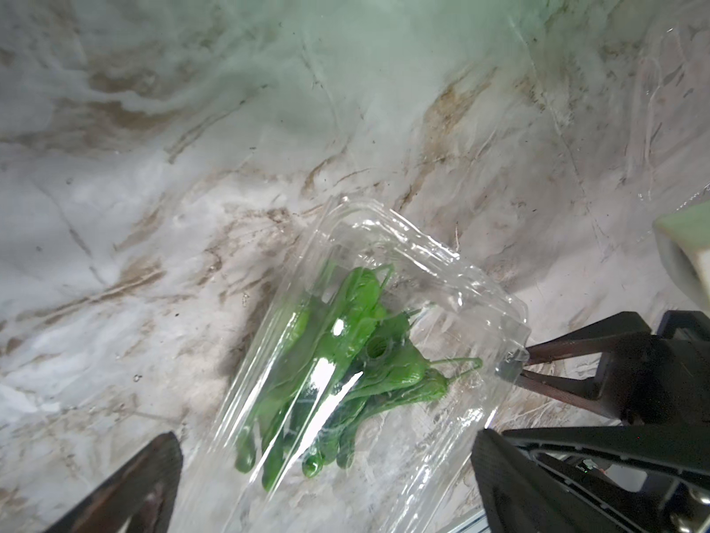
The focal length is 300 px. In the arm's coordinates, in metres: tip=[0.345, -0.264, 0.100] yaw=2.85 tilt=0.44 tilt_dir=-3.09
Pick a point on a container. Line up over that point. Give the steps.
Container: pixel (411, 443)
Where the gripper would land: (268, 324)
Offset right in the picture ≈ 0.113 m
Offset up in the picture ≈ -0.128 m
Picture right, in the arm's axes = (cos(yaw), sin(yaw)) = (cos(2.85), sin(2.85)) = (-0.958, 0.287)
Picture up, in the arm's axes = (-sin(yaw), cos(yaw)) = (-0.287, -0.958)
Move = offset right × picture right + offset up × picture up = 0.113 × (-0.958, 0.287) + (-0.128) × (-0.287, -0.958) = (-0.072, 0.155) m
Target = tip + move = (0.345, -0.264) + (-0.072, 0.155) = (0.273, -0.109) m
Distance to move = √((-0.072)² + 0.155²) = 0.171 m
Lined up to begin with (within 0.02 m)? 0.171 ≥ 0.02, so no
